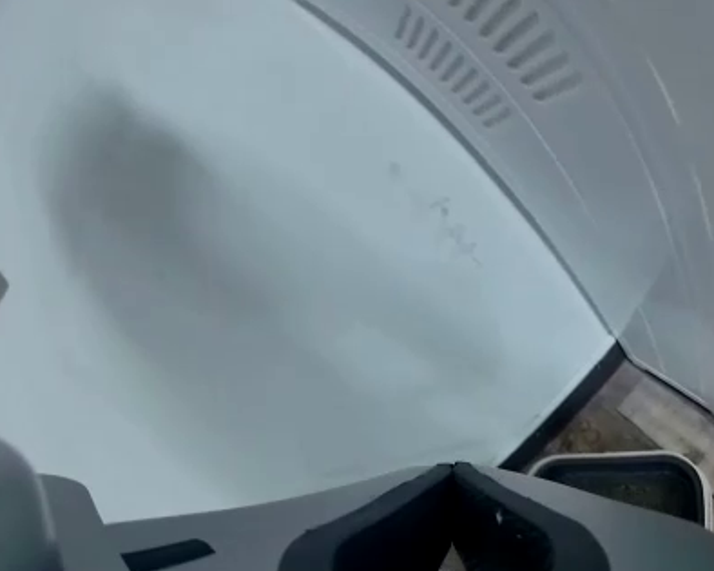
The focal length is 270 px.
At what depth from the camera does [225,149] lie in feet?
0.938

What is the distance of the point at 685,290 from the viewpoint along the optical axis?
0.394 feet

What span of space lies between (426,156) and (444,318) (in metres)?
0.192

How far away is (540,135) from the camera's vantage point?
0.163 meters

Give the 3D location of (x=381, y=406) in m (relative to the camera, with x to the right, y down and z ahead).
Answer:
(0.028, 0.169, 0.363)

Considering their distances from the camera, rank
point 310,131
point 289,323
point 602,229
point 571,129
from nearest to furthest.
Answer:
point 571,129
point 602,229
point 310,131
point 289,323

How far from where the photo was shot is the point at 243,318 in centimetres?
32.7

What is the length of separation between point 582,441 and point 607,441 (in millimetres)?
50

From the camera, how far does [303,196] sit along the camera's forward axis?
0.979 ft

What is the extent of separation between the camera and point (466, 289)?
0.321m

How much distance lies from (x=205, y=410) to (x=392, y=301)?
0.298 m

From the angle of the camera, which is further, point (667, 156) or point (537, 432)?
point (537, 432)

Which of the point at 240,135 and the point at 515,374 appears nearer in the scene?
the point at 240,135

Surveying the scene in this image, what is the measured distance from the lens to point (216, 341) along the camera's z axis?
0.334 m

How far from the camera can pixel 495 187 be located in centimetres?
29.1

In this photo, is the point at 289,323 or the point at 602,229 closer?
the point at 602,229

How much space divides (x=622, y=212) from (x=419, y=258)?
0.211m

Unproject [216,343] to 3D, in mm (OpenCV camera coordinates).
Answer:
(-174, 65, 335)

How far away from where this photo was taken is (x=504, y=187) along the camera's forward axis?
0.283 meters

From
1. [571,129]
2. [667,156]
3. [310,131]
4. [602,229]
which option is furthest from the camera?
[310,131]

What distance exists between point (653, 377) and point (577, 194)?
0.401 meters

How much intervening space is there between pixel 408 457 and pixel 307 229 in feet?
1.227

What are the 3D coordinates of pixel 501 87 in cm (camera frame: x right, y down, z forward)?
(8.8, -14.4, 15.8)
